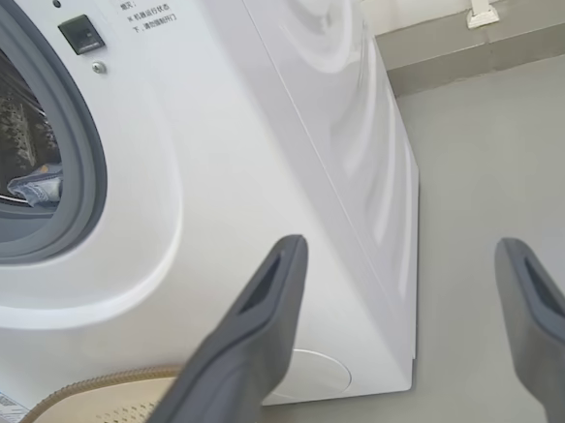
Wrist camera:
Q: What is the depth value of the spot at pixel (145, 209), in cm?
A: 37.4
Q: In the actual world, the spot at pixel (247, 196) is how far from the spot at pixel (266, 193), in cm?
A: 1.4
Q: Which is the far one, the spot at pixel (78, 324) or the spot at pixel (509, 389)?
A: spot at pixel (78, 324)
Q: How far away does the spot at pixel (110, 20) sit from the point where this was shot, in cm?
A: 26.8
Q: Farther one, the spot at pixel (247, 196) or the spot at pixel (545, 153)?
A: spot at pixel (545, 153)
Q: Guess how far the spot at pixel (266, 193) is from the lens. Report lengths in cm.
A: 31.9
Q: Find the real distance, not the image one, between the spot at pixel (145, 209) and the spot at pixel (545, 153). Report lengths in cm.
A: 50.7
